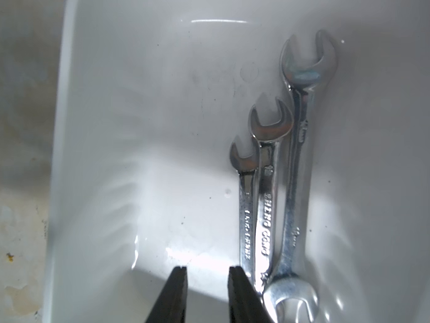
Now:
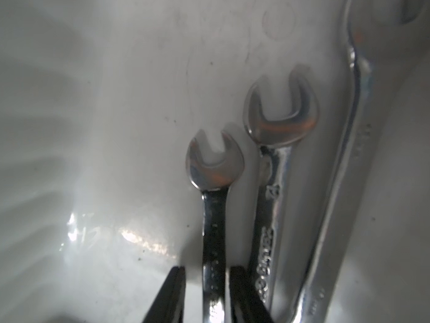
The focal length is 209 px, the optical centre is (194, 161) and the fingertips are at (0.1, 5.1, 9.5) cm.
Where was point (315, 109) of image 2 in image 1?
[289, 116]
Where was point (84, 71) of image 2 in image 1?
[148, 114]
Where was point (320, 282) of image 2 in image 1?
[295, 224]
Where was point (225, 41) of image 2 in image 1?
[221, 87]
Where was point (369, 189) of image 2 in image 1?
[317, 160]
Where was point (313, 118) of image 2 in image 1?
[290, 122]
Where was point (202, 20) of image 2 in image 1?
[207, 78]
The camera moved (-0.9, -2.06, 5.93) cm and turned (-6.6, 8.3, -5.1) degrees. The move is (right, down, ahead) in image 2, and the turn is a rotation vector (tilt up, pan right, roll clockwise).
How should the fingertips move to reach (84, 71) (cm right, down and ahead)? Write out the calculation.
Match in image 1: (148, 114)
Lens distortion: small
Without the rotation = (148, 114) rotated by (6.6, -8.3, 5.1) degrees = (119, 80)
Parallax in x = 119 - 84 = 35 px
Pixels from centre = 119 - 194 = -75 px
Depth = (focal length * move right - pixels from centre * move ahead) / parallax = (209 * (-0.9) - (-75) * 5.93) / 35 = (-188.1 - (-444.75)) / 35 = 256.65 / 35 = 7.3 cm
Right of the camera ~ -3.9 cm
Down from the camera ~ -3.0 cm
Offset = (right, down, depth) - fingertips = (-3.9, -3.0, 7.3) - (0.1, 5.1, 9.5) = (-4.0, -8.1, -2.2) cm
Is that point where the fingertips would close? no
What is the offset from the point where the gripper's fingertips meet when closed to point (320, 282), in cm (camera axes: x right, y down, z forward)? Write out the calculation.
Match in image 1: (295, 224)
Lens distortion: small
Without the rotation = (295, 224) rotated by (6.6, -8.3, 5.1) degrees = (253, 203)
Parallax in y = 203 - 282 = -79 px
Pixels from centre = 203 - 161 = 42 px
Depth = (focal length * move down - pixels from centre * move ahead) / parallax = (209 * (-2.06) - 42 * 5.93) / (-79) = (-430.54 - 249.06) / (-79) = -679.6 / (-79) = 8.6 cm
Right of the camera ~ 5.2 cm
Down from the camera ~ 4.7 cm
Offset = (right, down, depth) - fingertips = (5.2, 4.7, 8.6) - (0.1, 5.1, 9.5) = (5.1, -0.4, -0.9) cm
Is that point where the fingertips would close? no
